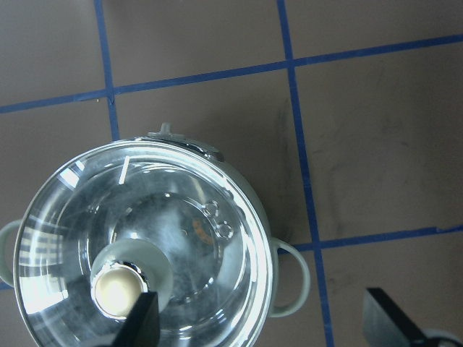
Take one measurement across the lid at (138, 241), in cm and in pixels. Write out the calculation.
Real span: about 23.9 cm
Endpoints: (16, 242), (267, 241)
Span in the image = sqrt((267 - 16)^2 + (242 - 241)^2) = 251 px
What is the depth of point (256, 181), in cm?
44.1
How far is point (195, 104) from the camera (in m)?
0.446
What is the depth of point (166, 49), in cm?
44.9
